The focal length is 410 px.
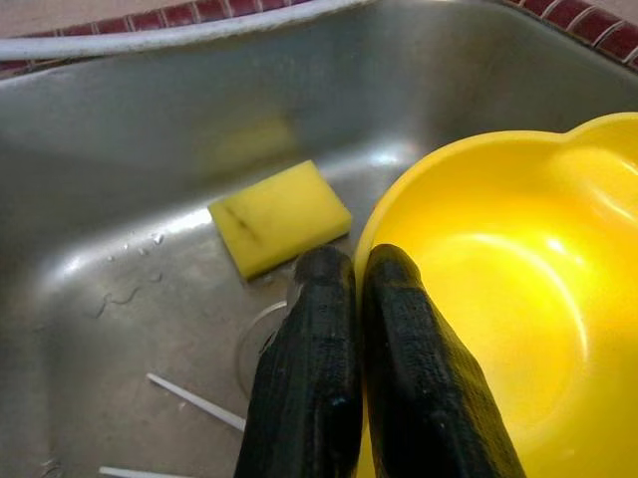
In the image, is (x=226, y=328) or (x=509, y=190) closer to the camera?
(x=509, y=190)

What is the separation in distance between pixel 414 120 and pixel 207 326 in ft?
0.738

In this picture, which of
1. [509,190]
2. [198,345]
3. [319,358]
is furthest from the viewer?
[198,345]

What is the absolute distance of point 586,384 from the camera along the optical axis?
0.450 feet

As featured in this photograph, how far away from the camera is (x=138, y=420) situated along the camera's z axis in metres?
0.245

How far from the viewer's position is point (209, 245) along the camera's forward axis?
30.8 cm

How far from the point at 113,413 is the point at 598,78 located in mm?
342

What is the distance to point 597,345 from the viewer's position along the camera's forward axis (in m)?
0.141

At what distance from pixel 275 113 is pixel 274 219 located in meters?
0.077

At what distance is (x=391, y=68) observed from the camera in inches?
11.42

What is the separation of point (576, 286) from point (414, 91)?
0.208 metres

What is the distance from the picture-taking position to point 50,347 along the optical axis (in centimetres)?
26.4

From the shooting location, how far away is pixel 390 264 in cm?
8.7

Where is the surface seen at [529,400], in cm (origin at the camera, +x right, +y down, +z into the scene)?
(7.0, 5.6, 13.6)

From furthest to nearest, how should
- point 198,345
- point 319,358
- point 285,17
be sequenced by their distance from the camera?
point 198,345, point 285,17, point 319,358

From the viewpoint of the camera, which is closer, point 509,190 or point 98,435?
point 509,190

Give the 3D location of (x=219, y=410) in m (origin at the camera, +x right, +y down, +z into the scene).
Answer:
(-0.064, 0.106, 0.245)

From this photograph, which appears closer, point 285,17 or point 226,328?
point 285,17

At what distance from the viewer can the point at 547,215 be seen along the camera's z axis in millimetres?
141

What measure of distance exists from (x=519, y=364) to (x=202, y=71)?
0.737 feet

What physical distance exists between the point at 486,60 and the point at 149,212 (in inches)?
10.30

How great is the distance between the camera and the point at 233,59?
24.2 centimetres

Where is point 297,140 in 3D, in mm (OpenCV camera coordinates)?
(-20, -74, 310)
